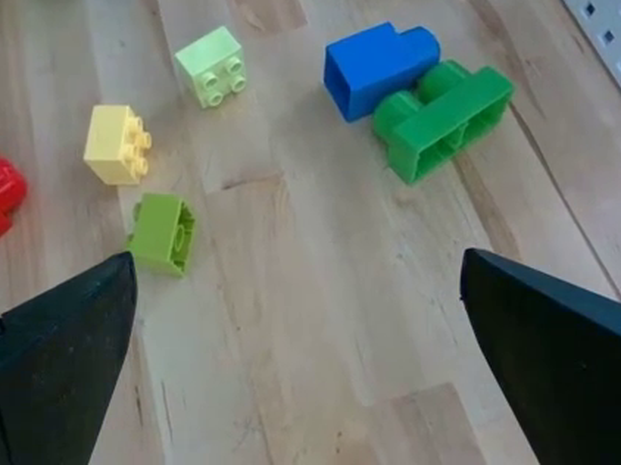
Q: If a crop box centered on the blue brick @ (377, 68) were slid until it was centered on the yellow brick @ (116, 144), would it slide left or right?
A) right
B) left
A: B
Q: Would a robot that believes the blue brick @ (377, 68) is further right than the pale green brick @ (212, 66) in this view be mistaken?
A) yes
B) no
A: B
Q: Does the olive-green brick @ (162, 234) appear somewhere other than left of the photo's centre?
A) yes
B) no
A: B
Q: If you pull the pale green brick @ (212, 66) toward the centre of the photo, on which side of it are you, right or left?
A) right
B) left
A: A
